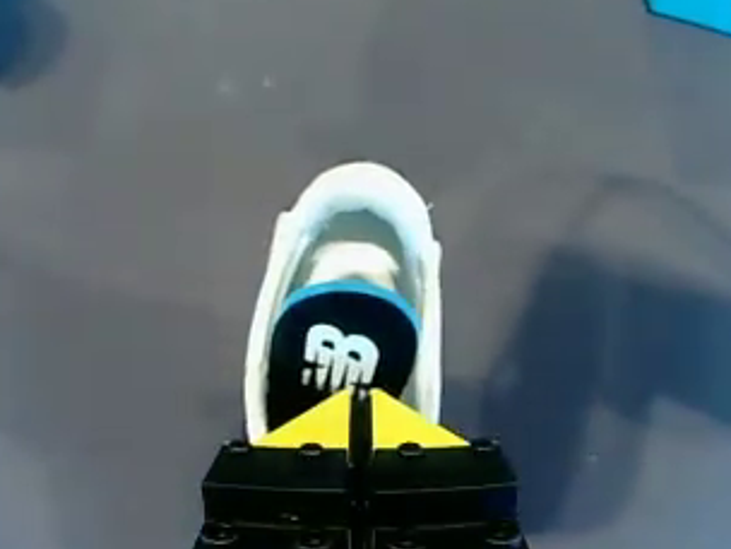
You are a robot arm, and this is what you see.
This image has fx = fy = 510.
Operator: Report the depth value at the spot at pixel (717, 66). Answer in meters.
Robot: 0.327
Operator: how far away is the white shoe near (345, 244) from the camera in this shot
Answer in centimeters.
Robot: 17.5
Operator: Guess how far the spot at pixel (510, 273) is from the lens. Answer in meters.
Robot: 0.295
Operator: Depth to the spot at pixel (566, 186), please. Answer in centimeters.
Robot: 30.3
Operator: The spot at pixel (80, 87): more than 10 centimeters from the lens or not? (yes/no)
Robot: Yes.
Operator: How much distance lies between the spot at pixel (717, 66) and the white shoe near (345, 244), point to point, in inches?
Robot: 14.9
